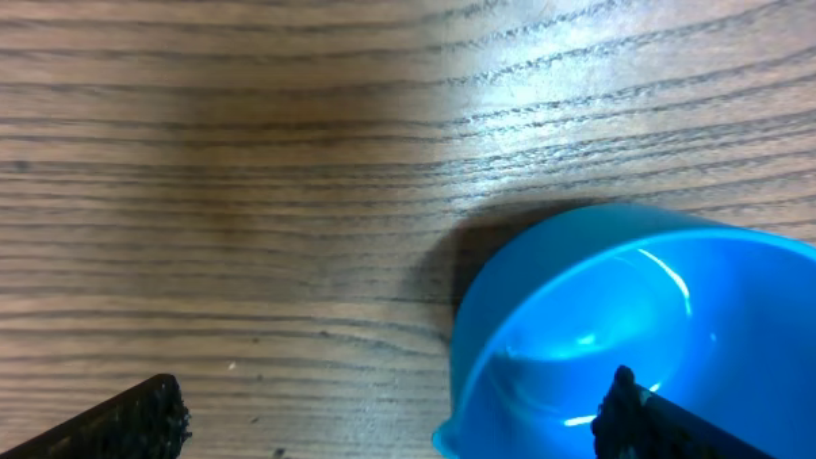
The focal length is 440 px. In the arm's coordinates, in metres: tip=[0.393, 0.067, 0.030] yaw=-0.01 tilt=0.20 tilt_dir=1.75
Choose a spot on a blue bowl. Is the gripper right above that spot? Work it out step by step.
Blue bowl: at (685, 297)
Spot straight below the gripper: (401, 320)
Error right in the image ≈ 0.083 m
Error up in the image ≈ 0.011 m
Image right, in the arm's axes = (cos(yaw), sin(yaw)) = (cos(-0.01), sin(-0.01)) = (1.000, -0.010)
Image up, in the arm's axes = (-sin(yaw), cos(yaw)) = (0.010, 1.000)
Move = error right × image right + error up × image up = 0.083 × (1.000, -0.010) + 0.011 × (0.010, 1.000) = (0.083, 0.010) m
New position = tip + move = (0.393, 0.067) + (0.083, 0.010) = (0.476, 0.077) m
Length of the move = √(0.083² + 0.010²) = 0.084 m
Lined up (within 0.02 m)? 0.084 ≥ 0.02, so no
